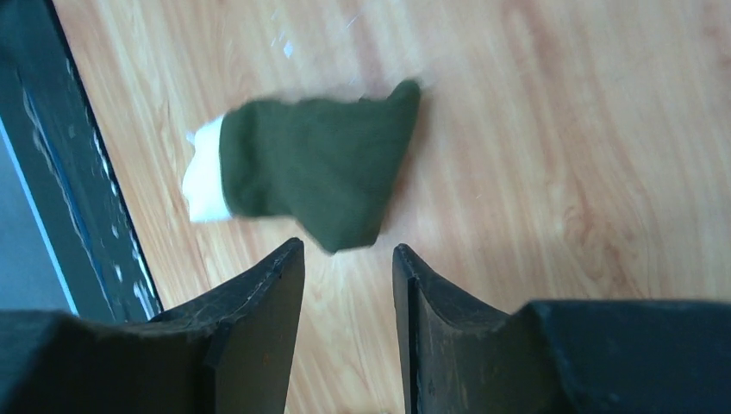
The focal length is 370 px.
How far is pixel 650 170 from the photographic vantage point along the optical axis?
203 millimetres

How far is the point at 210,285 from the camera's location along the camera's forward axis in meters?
0.330

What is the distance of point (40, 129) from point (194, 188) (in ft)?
0.748

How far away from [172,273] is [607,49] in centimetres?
37.3

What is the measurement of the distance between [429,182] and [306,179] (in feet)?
0.267

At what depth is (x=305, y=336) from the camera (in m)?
0.303

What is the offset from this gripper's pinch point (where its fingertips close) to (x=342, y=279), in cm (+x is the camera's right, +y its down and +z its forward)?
(-0.9, 3.9, 13.3)

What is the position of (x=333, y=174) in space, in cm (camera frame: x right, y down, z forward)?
(-1.8, -1.9, 23.2)

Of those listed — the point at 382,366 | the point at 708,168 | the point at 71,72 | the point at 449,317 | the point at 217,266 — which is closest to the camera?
the point at 449,317

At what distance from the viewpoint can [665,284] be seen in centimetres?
21.0

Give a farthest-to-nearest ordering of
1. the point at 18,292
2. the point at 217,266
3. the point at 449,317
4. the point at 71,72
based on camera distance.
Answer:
the point at 18,292 > the point at 71,72 > the point at 217,266 > the point at 449,317

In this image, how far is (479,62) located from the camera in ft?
0.731

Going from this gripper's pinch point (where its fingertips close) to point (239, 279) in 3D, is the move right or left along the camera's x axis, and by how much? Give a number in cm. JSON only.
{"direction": "left", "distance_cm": 2.9}

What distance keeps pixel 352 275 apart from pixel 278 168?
96 mm

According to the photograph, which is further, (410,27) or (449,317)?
(410,27)

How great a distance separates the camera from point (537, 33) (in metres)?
0.210

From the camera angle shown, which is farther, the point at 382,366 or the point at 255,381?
the point at 382,366

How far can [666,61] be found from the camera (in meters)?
0.192

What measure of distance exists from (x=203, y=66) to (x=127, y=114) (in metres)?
0.096

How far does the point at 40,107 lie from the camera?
1.189ft

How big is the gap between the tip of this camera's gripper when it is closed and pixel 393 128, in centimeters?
10.1

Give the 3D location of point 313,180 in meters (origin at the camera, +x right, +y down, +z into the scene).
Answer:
(-0.031, -0.015, 0.237)

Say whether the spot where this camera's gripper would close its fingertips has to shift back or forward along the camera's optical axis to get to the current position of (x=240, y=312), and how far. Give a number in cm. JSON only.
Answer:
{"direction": "back", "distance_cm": 7.0}

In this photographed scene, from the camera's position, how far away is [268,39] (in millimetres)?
268

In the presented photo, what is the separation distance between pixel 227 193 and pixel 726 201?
11.70 inches

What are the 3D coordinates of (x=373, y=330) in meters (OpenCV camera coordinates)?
(0.009, 0.096, 0.281)

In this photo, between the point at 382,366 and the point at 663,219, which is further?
the point at 382,366
